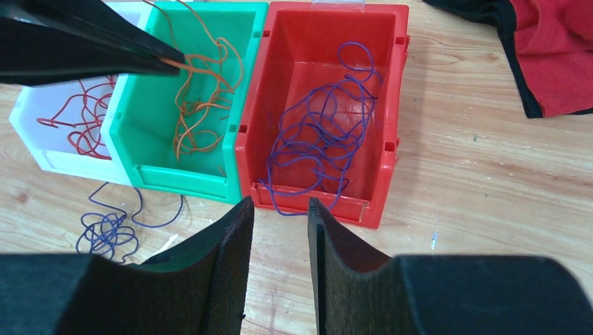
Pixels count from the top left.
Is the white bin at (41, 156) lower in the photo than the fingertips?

No

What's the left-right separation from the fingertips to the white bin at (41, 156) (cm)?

26.4 centimetres to the left

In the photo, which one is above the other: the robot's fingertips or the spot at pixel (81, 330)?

The robot's fingertips

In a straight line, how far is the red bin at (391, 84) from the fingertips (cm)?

13.9 centimetres

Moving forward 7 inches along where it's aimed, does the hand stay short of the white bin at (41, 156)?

No

